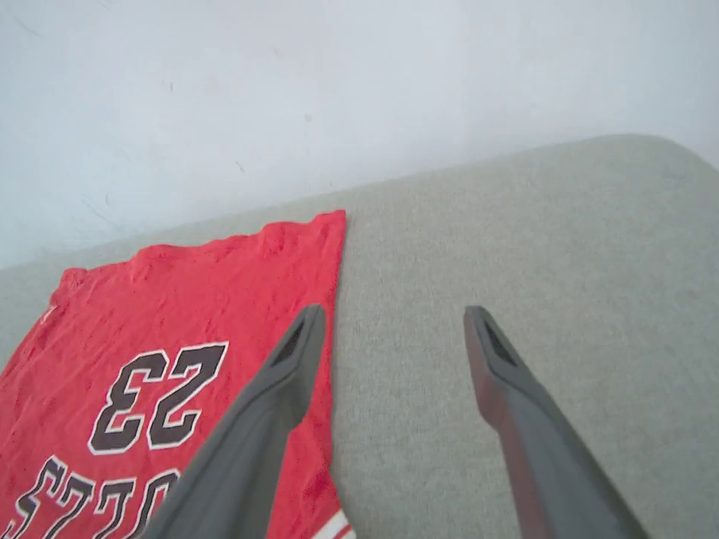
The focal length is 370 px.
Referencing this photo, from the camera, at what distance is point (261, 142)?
54.3cm

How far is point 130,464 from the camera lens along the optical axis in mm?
266

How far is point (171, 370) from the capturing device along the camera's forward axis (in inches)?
12.24

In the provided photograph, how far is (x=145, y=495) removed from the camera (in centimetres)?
24.7

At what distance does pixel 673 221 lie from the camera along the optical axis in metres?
0.301

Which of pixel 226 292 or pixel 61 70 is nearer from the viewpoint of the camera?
pixel 226 292

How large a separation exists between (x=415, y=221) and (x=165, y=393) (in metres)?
0.265

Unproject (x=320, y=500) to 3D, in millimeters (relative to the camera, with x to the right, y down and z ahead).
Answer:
(-23, 137, 219)

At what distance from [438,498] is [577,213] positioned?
27.7cm

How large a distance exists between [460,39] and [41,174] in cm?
63.9

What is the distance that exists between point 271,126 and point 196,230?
0.176 meters

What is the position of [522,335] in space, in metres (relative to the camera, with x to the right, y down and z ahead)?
(0.119, 0.048, 0.260)

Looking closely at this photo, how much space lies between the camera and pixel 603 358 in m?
0.234

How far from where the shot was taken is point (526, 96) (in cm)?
47.9

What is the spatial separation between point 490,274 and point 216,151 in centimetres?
44.2

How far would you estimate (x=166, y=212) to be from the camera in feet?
2.099

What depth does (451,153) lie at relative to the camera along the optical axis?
54.5 cm

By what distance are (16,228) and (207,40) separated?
0.509m

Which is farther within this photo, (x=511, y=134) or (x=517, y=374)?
(x=511, y=134)

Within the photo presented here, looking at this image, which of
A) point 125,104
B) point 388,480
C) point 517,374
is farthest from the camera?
point 125,104

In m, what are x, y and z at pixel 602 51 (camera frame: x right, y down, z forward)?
(0.309, -0.280, 0.431)

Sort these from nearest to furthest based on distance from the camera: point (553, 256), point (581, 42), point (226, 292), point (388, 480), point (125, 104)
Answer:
point (388, 480), point (553, 256), point (226, 292), point (581, 42), point (125, 104)

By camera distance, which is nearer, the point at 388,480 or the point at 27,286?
the point at 388,480
